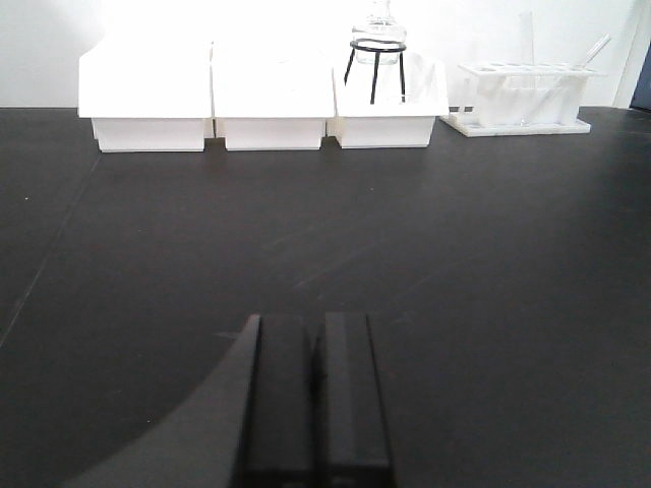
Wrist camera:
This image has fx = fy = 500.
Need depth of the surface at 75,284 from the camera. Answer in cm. 39.4 centimeters
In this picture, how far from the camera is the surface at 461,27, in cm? 84.8 centimeters
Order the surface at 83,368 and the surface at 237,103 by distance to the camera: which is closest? The surface at 83,368
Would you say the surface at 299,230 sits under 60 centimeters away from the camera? Yes
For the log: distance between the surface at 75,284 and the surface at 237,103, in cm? 32.3 centimeters
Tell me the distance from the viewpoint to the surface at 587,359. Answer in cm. 35.1 centimeters
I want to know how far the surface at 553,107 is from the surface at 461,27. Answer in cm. 20.2 centimeters
